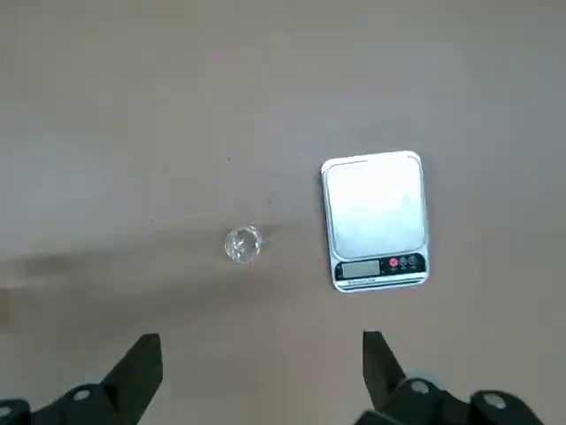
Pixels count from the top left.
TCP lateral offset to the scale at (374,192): 0.138 meters to the right
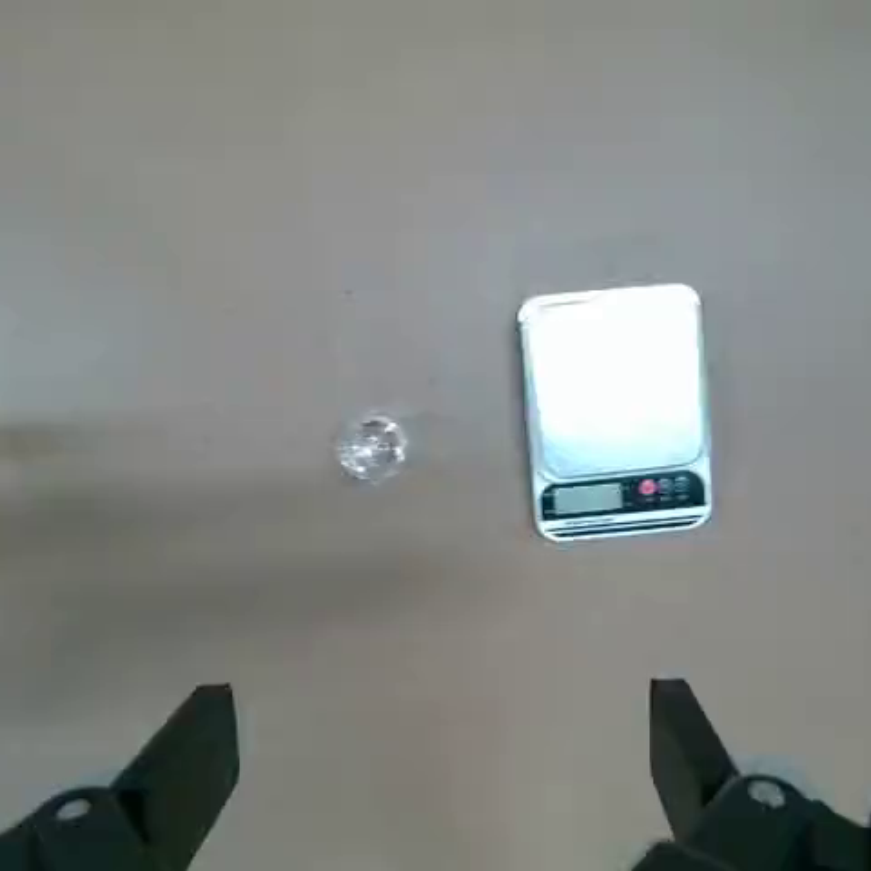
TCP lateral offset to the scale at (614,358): 0.107 meters to the right
